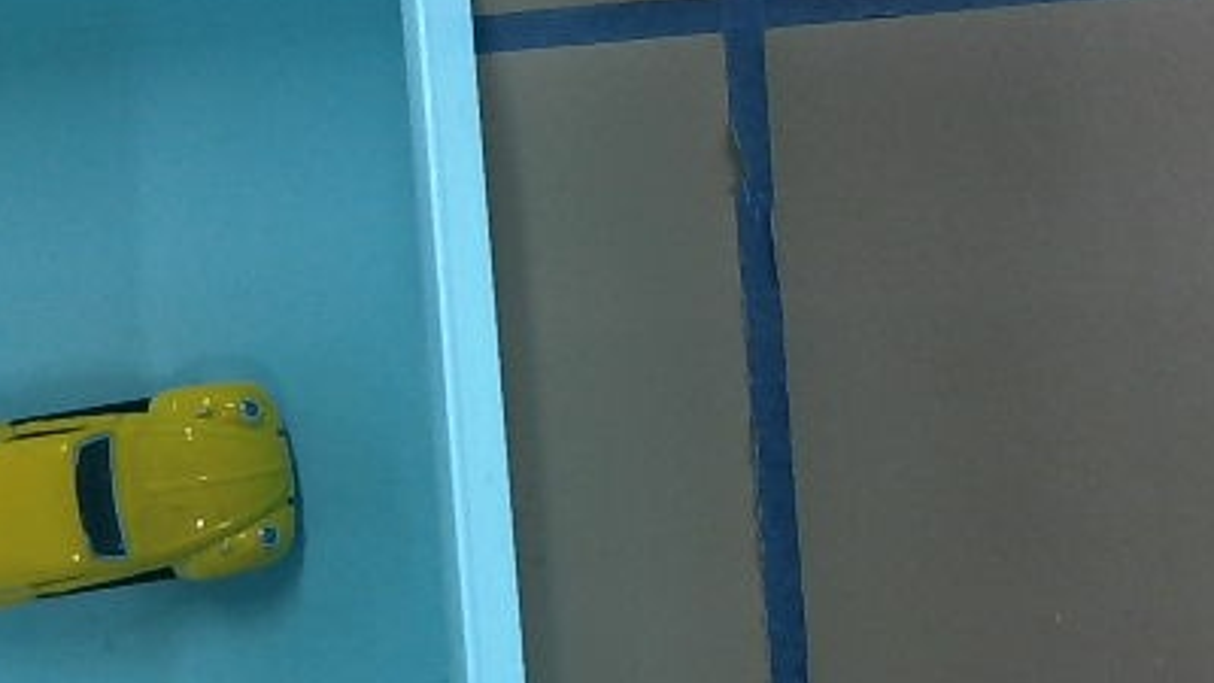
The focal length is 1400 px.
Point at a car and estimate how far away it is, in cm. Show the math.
Location: (162, 487)
Opposite edges: (69, 409), (95, 587)
Apparent size = sqrt((95 - 69)**2 + (587 - 409)**2) = 180 px
Real size ~ 4.5 cm
Depth = focal length * real size / apparent size = 1400 * 4.5 / 180 = 35.0 cm
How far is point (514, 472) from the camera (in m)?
0.369
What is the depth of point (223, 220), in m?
0.373
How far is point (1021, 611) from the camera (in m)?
0.358
